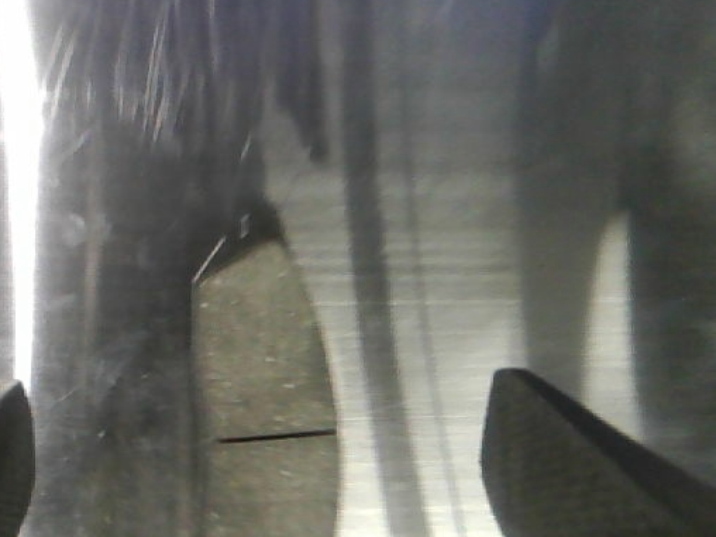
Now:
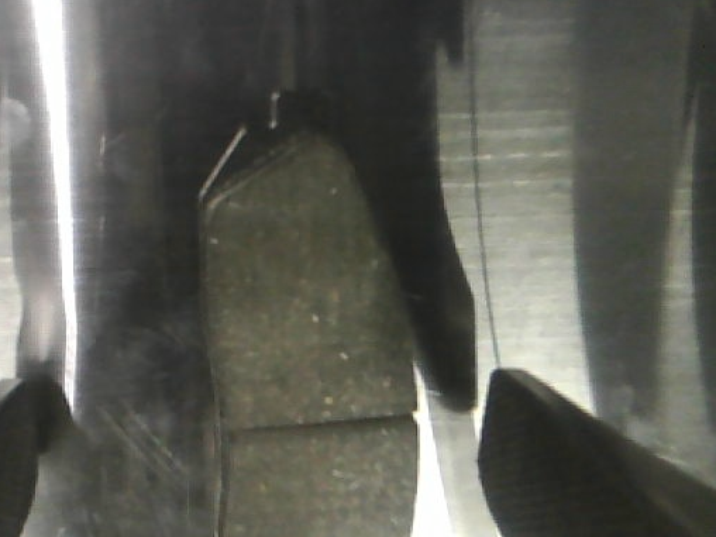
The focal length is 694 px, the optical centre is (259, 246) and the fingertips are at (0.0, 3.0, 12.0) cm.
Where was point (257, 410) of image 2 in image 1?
[230, 425]
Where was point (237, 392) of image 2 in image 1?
[216, 411]
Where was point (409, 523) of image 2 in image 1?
[335, 513]
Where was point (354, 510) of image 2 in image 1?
[297, 502]
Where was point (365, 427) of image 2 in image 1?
[304, 439]
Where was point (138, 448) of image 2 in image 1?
[141, 464]
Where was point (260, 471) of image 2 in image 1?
[231, 470]
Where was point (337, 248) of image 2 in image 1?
[284, 312]
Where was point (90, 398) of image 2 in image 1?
[109, 424]
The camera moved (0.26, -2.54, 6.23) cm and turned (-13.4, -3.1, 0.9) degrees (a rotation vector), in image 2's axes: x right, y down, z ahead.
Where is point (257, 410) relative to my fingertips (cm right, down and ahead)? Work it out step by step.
In image 1: (230, 425)
Lens distortion: small
With the camera's turn undone = (230, 425) rotated by (13.4, 3.1, -0.9) degrees = (270, 259)
Shift in y = 259 - 410 = -151 px
Pixels from centre = 259 - 246 = 13 px
Depth = (focal length * move down - pixels from centre * move ahead) / shift = (694 * (-2.54) - 13 * 6.23) / (-151) = (-1762.76 - 80.99) / (-151) = -1843.75 / (-151) = 12.2 cm
Right of the camera = (x - centre x) * depth / focal length = (257 - 259) * 12.2 / 694 = 0.0 cm
Down from the camera = (y - centre y) * depth / focal length = (410 - 246) * 12.2 / 694 = 2.9 cm
Offset = (right, down, depth) - fingertips = (0.0, 2.9, 12.2) - (0.0, 3.0, 12.0) = (0.0, -0.1, 0.2) cm
Between the fingers? yes
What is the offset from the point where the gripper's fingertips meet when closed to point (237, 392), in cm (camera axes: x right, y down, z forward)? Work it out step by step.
In image 1: (216, 411)
Lens distortion: small
With the camera's turn undone = (216, 411) rotated by (13.4, 3.1, -0.9) degrees = (256, 246)
Shift in y = 246 - 392 = -146 px
Pixels from centre = 246 - 246 = 0 px
Depth = (focal length * move down - pixels from centre * move ahead) / shift = (694 * (-2.54) - 0 * 6.23) / (-146) = (-1762.76 - 0) / (-146) = -1762.76 / (-146) = 12.1 cm
Right of the camera = (x - centre x) * depth / focal length = (237 - 259) * 12.1 / 694 = -0.4 cm
Down from the camera = (y - centre y) * depth / focal length = (392 - 246) * 12.1 / 694 = 2.5 cm
Offset = (right, down, depth) - fingertips = (-0.4, 2.5, 12.1) - (0.0, 3.0, 12.0) = (-0.4, -0.5, 0.1) cm
Between the fingers? yes
